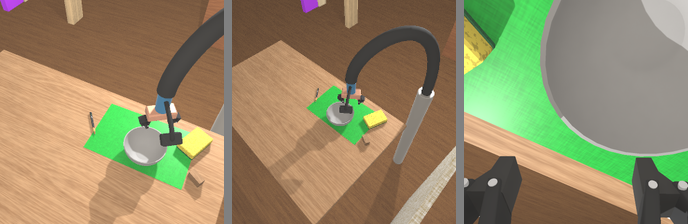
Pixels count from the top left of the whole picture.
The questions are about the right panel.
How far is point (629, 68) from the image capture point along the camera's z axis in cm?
18.4

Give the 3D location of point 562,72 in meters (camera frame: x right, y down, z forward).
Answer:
(-0.009, -0.027, 0.155)

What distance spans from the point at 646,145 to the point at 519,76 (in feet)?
0.399

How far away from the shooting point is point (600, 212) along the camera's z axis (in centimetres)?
216.0

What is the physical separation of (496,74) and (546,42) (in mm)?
96

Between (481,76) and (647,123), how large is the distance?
0.485 feet

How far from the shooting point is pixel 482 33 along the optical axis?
17.2 cm

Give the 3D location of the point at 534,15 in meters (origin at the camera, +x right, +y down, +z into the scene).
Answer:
(-0.030, -0.071, 0.167)

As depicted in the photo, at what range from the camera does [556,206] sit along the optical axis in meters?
2.116

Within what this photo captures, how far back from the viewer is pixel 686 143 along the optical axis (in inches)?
6.48

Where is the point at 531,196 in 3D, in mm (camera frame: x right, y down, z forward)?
(-395, 750, 2027)

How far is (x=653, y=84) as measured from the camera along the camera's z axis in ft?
0.621

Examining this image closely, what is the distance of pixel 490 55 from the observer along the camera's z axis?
188 mm

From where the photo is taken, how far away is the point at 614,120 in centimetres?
18.3

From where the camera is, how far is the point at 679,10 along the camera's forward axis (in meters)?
0.155
